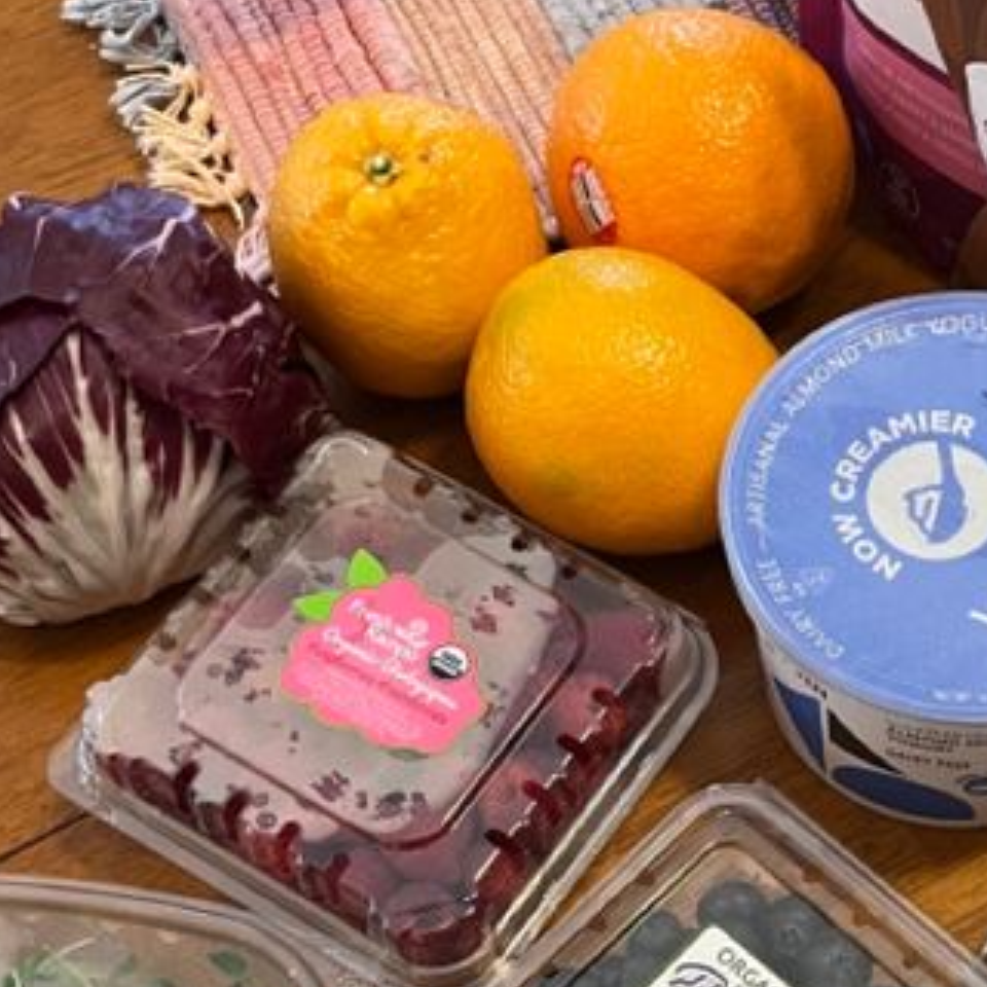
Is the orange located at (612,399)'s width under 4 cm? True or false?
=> false
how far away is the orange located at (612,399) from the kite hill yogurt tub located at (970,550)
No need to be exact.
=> That's roughly 9 cm.
